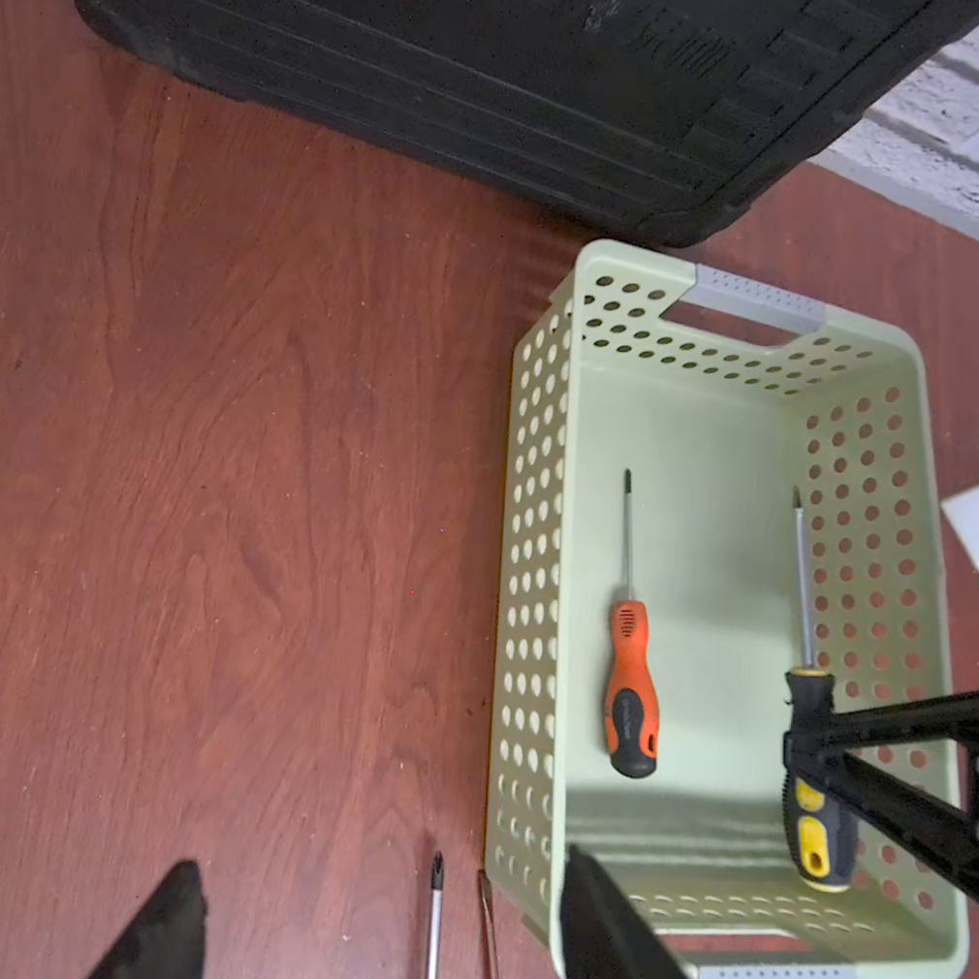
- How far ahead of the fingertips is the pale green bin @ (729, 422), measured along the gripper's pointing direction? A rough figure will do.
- ~324 millimeters
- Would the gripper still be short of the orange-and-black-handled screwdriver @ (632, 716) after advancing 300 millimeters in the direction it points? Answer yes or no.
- no
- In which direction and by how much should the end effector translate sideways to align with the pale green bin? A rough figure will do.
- right by 212 millimeters
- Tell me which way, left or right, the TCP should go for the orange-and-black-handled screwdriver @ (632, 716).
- right
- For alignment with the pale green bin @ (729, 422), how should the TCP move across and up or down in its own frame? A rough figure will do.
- right by 212 millimeters, down by 56 millimeters
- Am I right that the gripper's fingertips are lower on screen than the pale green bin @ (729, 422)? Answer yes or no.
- yes
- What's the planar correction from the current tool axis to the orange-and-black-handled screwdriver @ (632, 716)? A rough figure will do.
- right by 121 millimeters, down by 154 millimeters
